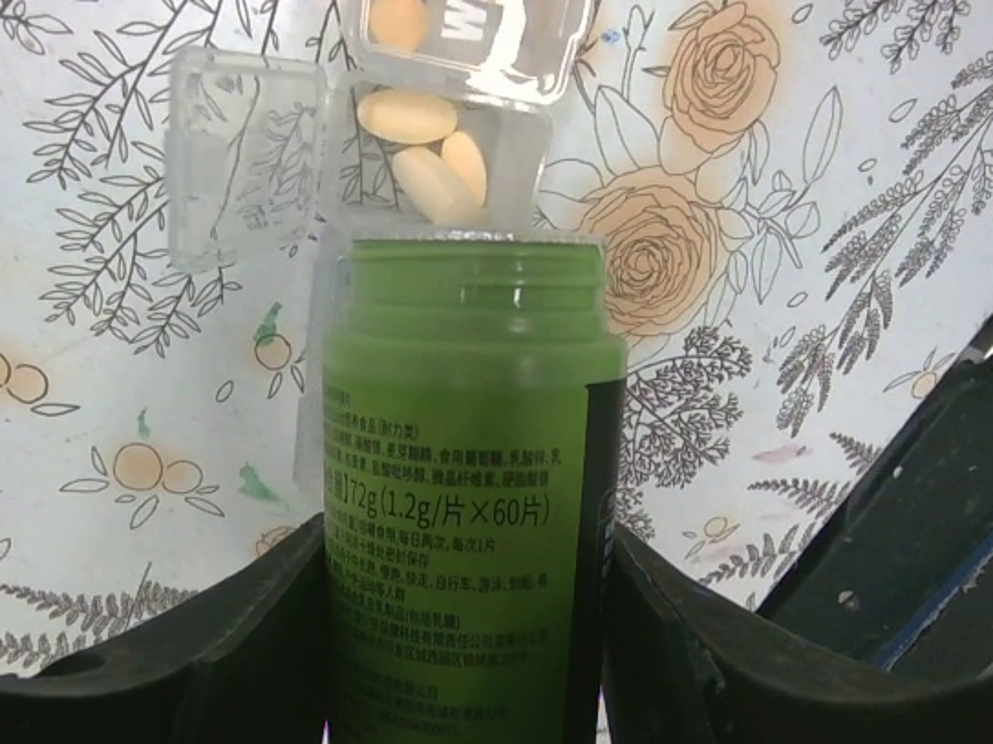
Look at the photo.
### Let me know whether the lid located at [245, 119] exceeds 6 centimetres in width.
Nope.

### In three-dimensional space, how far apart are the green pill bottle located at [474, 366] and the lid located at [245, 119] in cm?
8.0

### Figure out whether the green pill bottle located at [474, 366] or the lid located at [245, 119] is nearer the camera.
green pill bottle

